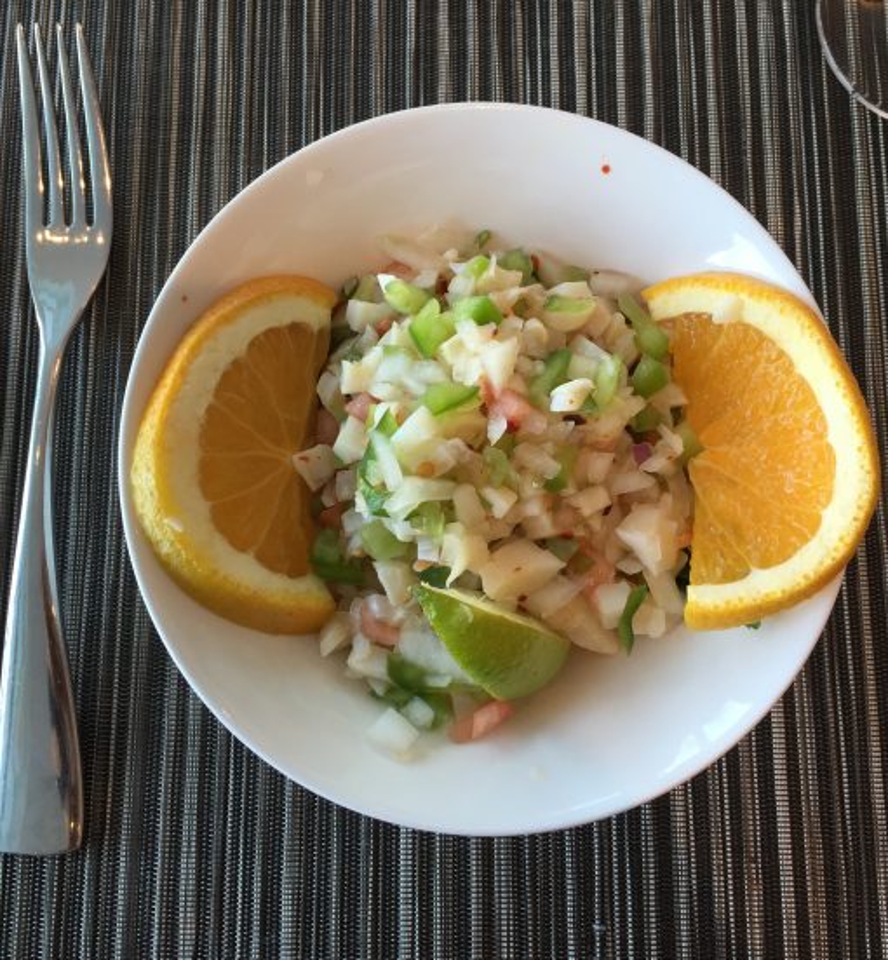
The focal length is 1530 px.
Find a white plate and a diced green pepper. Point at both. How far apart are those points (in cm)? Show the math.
White plate: at (596, 696), depth ≈ 35.4 cm
Diced green pepper: at (629, 617), depth ≈ 35.1 cm
Gap in the image plane ≈ 2.0 cm
Depth gap = 35.4 - 35.1 = 0.3 cm
Total distance = √(gap in the image plane² + depth gap²) = √(2.0² + 0.3²) = 2.0 cm
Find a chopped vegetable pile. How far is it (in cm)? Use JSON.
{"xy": [493, 467], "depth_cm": 34.3}
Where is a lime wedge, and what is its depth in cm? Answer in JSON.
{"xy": [493, 642], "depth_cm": 32.7}
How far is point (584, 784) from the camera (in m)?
0.341
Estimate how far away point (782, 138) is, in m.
0.408
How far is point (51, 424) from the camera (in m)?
0.386
